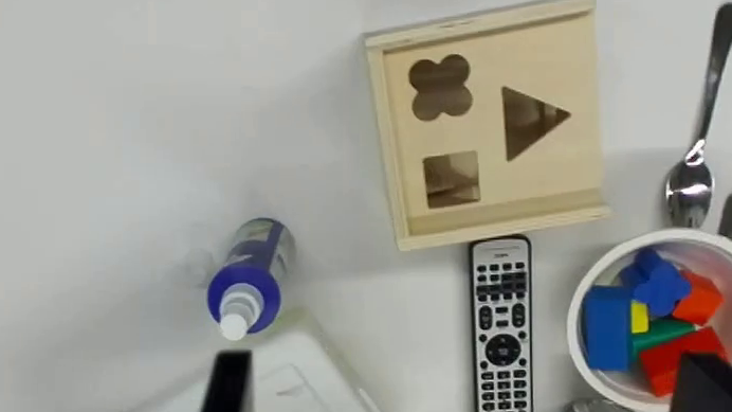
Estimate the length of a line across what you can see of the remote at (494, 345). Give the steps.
Actual size ≈ 4.6 cm
Opposite edges: (474, 346), (529, 345)
Size in the image = √((529 − 474)² + (346 − 345)²) = 55 px
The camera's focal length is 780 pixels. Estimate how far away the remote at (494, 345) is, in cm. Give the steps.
Distance = focal length × actual size / size in the image = 780 × 4.6 / 55 = 65.2 cm
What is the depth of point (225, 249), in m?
0.669
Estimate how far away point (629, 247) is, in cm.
62.2
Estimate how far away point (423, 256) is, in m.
0.664
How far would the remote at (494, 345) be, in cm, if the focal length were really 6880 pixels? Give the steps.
Distance = focal length × actual size / size in the image = 6880 × 4.6 / 55 = 575.4 cm
